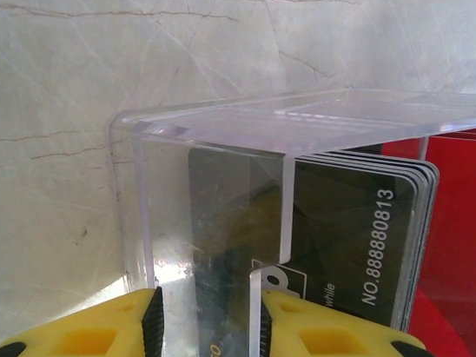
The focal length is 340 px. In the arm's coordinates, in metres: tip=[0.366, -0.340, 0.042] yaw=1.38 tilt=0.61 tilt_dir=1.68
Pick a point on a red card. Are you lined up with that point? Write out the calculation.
Red card: at (457, 229)
Going straight down, the gripper lands at: (179, 281)
Offset right in the picture ≈ 0.052 m
Offset up in the picture ≈ 0.023 m
Picture right, in the arm's axes = (cos(yaw), sin(yaw)) = (cos(1.38), sin(1.38)) = (0.190, 0.982)
Picture up, in the arm's axes = (-sin(yaw), cos(yaw)) = (-0.982, 0.190)
Move = offset right * picture right + offset up * picture up = 0.052 * (0.190, 0.982) + 0.023 * (-0.982, 0.190) = (-0.013, 0.055) m
Goal = tip + move = (0.366, -0.340) + (-0.013, 0.055) = (0.353, -0.285) m
Distance to move = sqrt((-0.013)^2 + 0.055^2) = 0.057 m
Lined up (within 0.02 m)? 0.057 >= 0.02, so no
